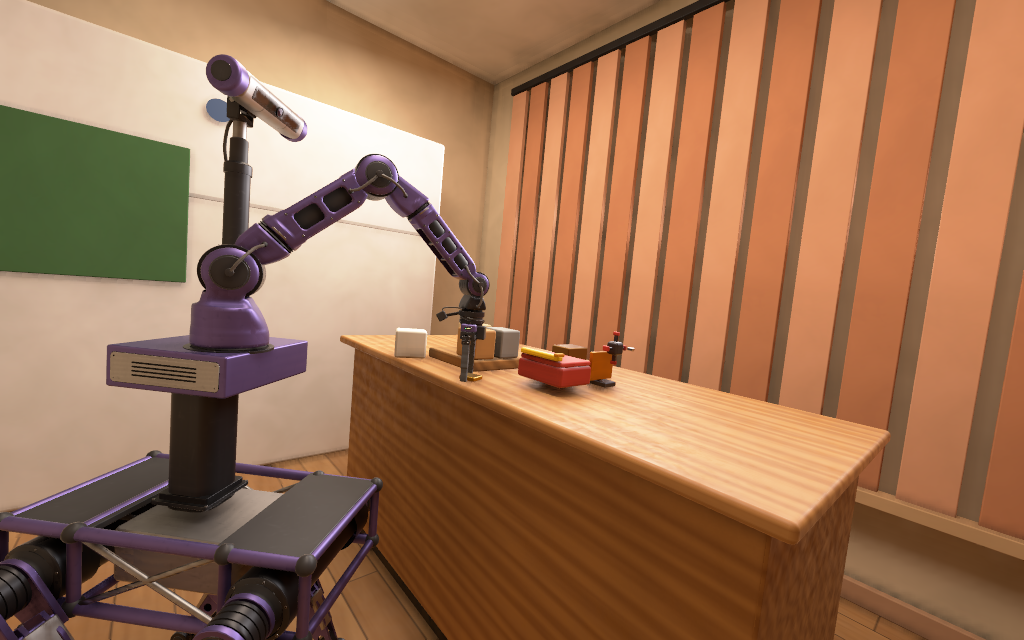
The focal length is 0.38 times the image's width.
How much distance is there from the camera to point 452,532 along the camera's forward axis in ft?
3.760

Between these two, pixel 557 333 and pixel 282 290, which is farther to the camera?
pixel 557 333

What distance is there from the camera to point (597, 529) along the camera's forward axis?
77.7 cm

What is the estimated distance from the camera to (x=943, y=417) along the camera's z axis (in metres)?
1.355

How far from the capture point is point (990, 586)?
133.4 centimetres

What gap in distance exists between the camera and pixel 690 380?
1.994 meters

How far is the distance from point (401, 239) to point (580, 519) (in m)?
2.123

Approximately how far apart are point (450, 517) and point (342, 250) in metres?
1.702

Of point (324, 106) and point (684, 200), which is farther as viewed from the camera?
point (324, 106)

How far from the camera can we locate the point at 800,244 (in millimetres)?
1746

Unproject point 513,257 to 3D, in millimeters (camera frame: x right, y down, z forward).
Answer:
(11, -458, 3025)

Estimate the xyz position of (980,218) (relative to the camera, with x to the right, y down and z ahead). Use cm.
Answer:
(148.0, -32.1, 130.3)

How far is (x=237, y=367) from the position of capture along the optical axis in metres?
0.792

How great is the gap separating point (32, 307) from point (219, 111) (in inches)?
42.78

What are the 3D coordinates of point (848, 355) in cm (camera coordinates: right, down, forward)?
(125.8, 13.3, 154.3)

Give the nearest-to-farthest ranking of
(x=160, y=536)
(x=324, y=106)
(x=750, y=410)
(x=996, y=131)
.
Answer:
(x=160, y=536) < (x=750, y=410) < (x=996, y=131) < (x=324, y=106)

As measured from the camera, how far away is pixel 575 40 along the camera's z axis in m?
2.682

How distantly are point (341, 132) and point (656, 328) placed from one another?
2.024m

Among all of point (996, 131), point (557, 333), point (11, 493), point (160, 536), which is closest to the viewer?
point (160, 536)

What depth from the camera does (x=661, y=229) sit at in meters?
2.141

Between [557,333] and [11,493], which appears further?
[557,333]

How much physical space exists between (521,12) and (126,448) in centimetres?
304.7

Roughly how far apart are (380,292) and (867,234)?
7.635 ft
